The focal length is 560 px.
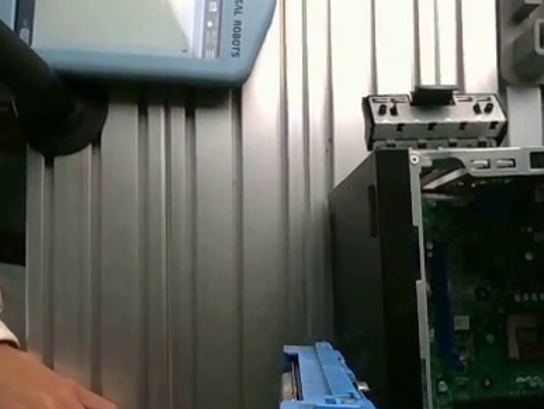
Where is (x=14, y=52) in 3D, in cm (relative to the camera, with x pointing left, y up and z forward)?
(17.8, 10.4, 39.4)

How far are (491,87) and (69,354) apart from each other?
0.43m

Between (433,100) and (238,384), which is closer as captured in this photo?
(433,100)

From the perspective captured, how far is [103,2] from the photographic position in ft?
1.53

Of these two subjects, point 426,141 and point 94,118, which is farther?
point 94,118

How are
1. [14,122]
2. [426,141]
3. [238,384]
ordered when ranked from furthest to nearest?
[14,122] > [238,384] > [426,141]

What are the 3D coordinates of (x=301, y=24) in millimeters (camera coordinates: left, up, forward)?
(-26, 157, 503)

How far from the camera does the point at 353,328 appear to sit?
386 mm

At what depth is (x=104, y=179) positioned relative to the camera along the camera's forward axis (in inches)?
18.78

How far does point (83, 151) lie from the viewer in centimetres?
47.9

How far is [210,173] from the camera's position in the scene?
0.48 meters

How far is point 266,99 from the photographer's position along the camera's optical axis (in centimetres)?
49.2

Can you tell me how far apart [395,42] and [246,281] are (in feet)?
0.81

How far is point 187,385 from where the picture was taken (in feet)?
1.50

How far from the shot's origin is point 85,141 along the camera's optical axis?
47.7 centimetres

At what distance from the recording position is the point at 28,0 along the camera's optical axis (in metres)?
0.46

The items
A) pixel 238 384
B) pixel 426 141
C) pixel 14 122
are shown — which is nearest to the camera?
pixel 426 141

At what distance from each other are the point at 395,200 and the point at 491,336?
0.22 metres

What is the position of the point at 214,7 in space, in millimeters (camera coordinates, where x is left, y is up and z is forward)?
(47, 159, 468)

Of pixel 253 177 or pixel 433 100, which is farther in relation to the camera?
pixel 253 177

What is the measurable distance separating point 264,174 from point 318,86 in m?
0.09

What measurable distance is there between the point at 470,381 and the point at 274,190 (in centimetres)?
23.0

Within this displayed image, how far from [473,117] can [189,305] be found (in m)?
0.27
